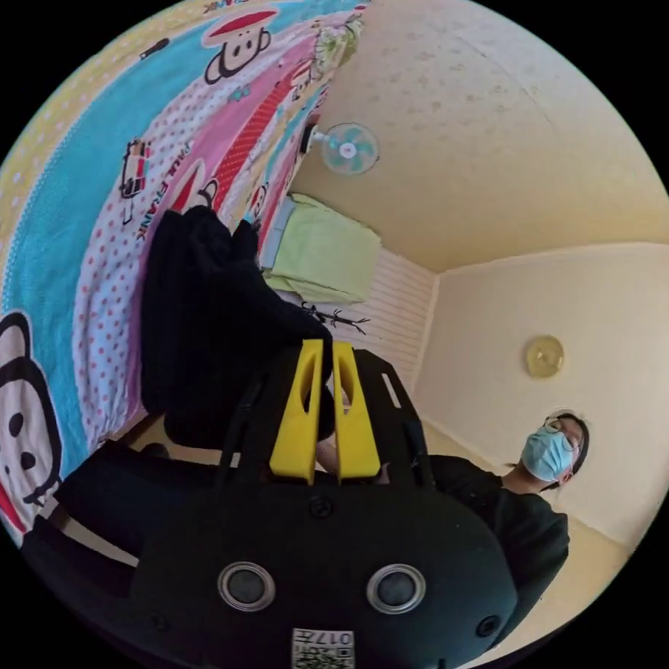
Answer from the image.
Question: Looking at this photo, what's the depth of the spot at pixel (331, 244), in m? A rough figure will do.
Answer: 2.14 m

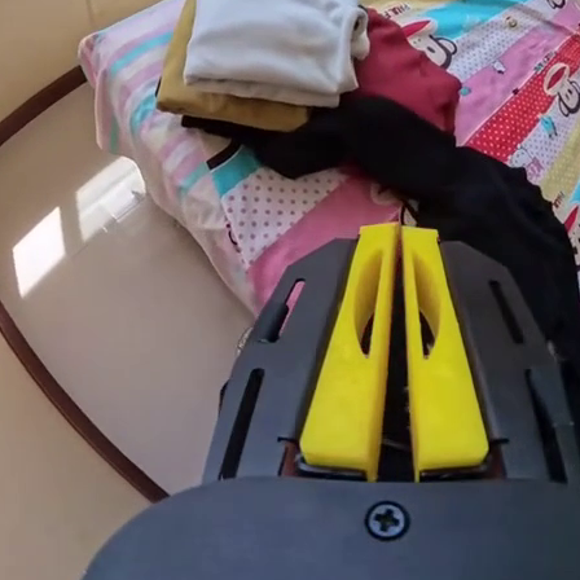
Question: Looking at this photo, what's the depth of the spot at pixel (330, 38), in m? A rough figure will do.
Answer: 0.42 m

